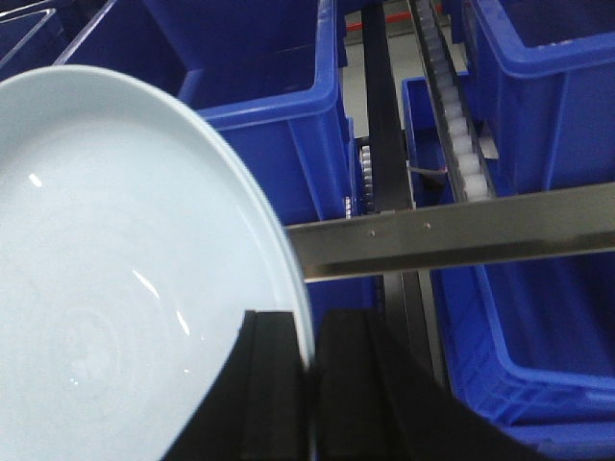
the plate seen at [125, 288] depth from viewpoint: 16.2 centimetres
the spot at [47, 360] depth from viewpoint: 16.8 centimetres
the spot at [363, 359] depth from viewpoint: 9.6 centimetres
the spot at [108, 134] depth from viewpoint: 16.1 centimetres
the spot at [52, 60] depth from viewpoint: 75.6 centimetres
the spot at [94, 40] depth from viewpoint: 66.5 centimetres
